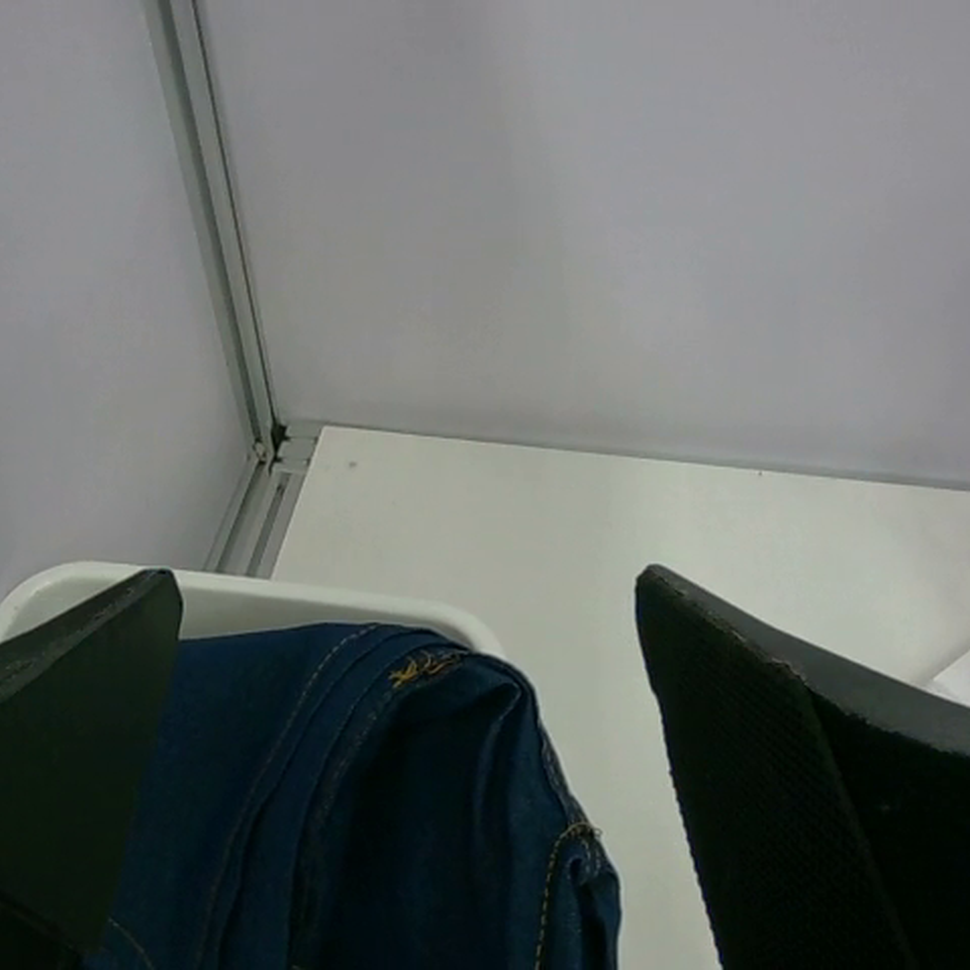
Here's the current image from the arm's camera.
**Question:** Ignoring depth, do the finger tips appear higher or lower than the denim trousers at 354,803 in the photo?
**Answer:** In the photo, the finger tips appear higher than the denim trousers at 354,803.

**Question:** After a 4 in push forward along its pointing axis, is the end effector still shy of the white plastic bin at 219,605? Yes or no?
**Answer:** yes

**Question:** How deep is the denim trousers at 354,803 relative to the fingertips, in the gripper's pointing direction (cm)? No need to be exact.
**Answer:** Still 2 cm.

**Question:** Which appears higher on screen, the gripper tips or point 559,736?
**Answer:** In the photo, the gripper tips appear higher than point 559,736.

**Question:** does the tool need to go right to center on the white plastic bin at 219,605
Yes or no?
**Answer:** no

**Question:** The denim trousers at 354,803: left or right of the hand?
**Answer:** Left.

